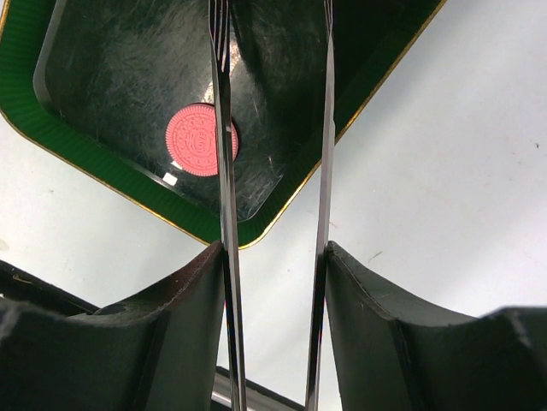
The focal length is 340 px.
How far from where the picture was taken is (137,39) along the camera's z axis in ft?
0.622

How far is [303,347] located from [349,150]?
0.576 ft

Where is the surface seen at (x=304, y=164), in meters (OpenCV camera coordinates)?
(0.016, -0.026, 0.201)

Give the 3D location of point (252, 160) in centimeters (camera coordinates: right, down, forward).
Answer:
(-1.6, -3.0, 21.5)

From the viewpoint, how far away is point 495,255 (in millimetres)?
236

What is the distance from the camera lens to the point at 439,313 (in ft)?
0.227

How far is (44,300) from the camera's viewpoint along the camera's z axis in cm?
29.2

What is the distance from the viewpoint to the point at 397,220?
23.0 cm

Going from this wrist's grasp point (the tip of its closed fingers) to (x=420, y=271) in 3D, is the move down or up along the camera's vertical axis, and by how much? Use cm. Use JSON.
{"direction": "down", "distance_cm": 3.0}

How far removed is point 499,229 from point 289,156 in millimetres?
154

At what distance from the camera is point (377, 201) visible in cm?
22.5

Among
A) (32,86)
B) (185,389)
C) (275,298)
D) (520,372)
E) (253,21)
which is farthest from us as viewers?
(275,298)

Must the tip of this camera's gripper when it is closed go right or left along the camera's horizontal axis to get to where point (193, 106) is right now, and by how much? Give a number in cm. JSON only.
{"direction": "left", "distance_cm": 4.8}

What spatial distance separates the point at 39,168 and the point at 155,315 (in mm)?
222

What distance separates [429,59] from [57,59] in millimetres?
217

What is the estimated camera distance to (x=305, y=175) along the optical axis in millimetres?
197

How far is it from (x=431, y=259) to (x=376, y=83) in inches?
5.36

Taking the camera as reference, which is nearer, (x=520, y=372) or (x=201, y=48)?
(x=520, y=372)

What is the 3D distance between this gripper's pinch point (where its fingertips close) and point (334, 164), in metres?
0.089

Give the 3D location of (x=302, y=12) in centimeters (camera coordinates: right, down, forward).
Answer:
(1.4, -10.5, 17.8)

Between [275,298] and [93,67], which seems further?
[275,298]

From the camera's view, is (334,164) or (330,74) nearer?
(330,74)

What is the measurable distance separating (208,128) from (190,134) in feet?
0.040

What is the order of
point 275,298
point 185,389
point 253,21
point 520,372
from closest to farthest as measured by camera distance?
point 520,372 < point 185,389 < point 253,21 < point 275,298

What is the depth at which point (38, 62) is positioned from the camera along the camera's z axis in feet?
0.650

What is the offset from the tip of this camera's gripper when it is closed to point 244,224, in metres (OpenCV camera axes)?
(-0.022, -0.005, 0.082)

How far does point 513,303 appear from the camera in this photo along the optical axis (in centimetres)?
25.3
